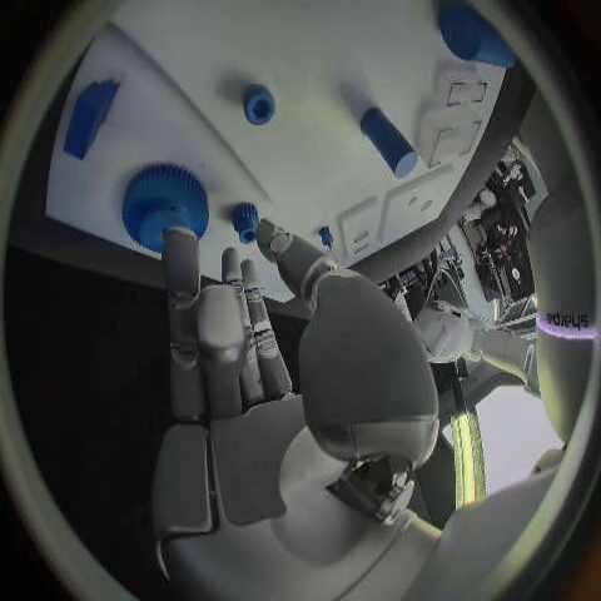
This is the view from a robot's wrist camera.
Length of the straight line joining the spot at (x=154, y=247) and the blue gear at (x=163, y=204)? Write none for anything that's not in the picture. Approximately 1.2 in.
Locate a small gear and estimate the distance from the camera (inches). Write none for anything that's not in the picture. (x=244, y=222), 4.7 in
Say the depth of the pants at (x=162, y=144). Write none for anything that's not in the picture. none
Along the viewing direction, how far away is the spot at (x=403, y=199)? Approximately 6.9 in.
